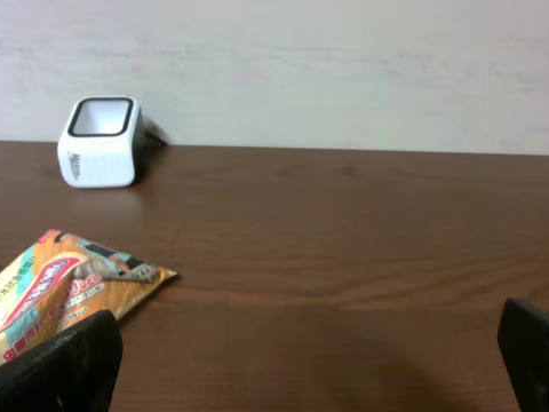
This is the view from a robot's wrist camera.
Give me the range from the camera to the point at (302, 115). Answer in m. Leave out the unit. 0.568
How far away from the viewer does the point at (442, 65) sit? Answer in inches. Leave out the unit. 20.3
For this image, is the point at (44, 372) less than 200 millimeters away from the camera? yes
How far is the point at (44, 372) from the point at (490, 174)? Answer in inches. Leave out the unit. 22.7
